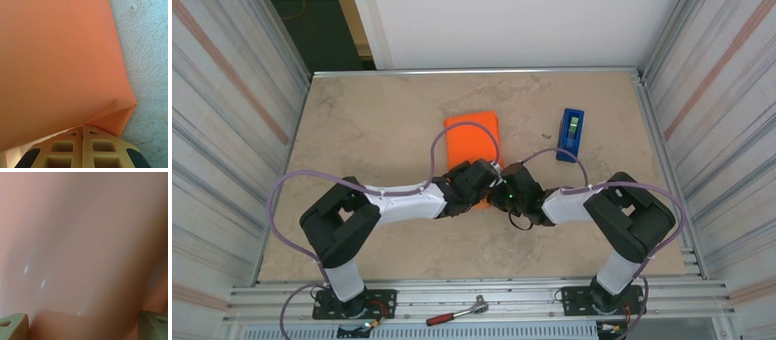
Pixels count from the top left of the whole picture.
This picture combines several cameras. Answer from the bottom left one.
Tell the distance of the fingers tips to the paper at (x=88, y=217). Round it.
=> Approx. 5 cm
